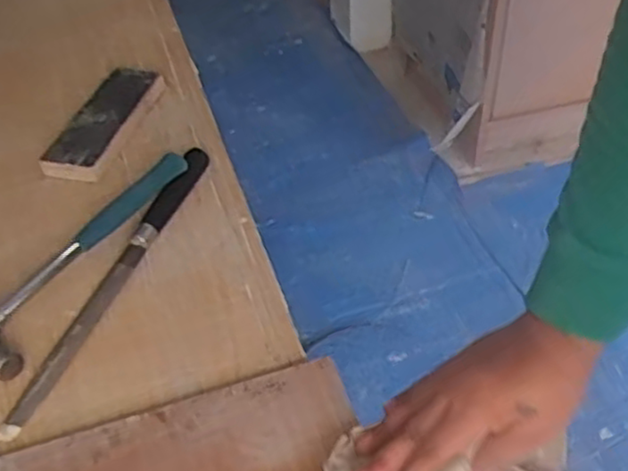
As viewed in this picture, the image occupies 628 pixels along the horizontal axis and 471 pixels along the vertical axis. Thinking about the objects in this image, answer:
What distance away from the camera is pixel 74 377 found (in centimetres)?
56.6

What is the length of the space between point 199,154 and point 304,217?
828mm

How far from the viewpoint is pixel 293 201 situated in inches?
62.58

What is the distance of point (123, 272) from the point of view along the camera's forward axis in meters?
0.65

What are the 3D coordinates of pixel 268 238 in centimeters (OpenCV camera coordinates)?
(-9.2, 0.9, 149.4)

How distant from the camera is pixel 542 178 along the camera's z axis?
1.57 meters

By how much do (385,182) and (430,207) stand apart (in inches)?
4.96

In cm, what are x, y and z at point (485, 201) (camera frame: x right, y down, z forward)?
(38.6, -7.7, 156.9)

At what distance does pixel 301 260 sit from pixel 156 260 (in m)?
0.82

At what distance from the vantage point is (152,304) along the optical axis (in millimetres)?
615

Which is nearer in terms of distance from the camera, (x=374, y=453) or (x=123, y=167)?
(x=374, y=453)

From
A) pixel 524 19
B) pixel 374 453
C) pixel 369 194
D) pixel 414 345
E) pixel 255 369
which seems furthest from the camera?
pixel 369 194

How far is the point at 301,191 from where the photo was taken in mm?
1617

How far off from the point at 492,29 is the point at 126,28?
0.73 metres

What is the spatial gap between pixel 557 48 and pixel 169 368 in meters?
1.31

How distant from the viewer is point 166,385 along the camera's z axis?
558mm

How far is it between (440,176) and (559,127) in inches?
12.74

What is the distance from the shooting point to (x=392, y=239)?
1.51 metres

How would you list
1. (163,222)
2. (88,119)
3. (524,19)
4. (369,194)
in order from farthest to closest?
(369,194) > (524,19) > (88,119) > (163,222)

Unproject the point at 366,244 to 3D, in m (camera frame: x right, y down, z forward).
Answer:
(0.113, 0.021, 1.502)

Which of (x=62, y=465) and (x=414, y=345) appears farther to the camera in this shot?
(x=414, y=345)

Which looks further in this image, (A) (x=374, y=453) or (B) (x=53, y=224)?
(B) (x=53, y=224)

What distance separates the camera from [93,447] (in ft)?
1.70
